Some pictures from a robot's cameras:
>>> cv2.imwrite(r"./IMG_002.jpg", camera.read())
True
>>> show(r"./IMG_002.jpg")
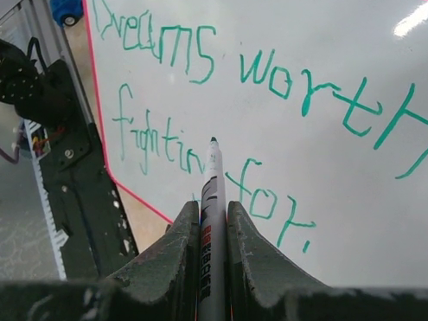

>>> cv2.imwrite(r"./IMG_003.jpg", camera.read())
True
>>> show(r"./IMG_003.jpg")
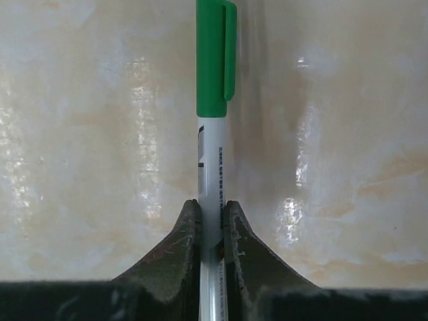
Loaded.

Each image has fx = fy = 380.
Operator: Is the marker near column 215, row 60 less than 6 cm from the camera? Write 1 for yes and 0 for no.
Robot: 0
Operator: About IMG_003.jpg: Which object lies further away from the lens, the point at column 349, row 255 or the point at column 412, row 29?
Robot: the point at column 349, row 255
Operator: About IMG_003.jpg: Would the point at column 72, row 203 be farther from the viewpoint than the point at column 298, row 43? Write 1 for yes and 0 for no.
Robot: 1
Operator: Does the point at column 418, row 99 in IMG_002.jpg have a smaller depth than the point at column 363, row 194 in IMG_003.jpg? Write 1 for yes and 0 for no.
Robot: 0
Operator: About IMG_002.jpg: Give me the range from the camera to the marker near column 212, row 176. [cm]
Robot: 16.1 cm
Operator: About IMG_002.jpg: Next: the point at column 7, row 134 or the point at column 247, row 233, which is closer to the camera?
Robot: the point at column 247, row 233
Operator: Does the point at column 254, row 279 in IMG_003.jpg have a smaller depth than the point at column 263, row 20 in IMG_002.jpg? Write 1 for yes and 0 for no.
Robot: 1
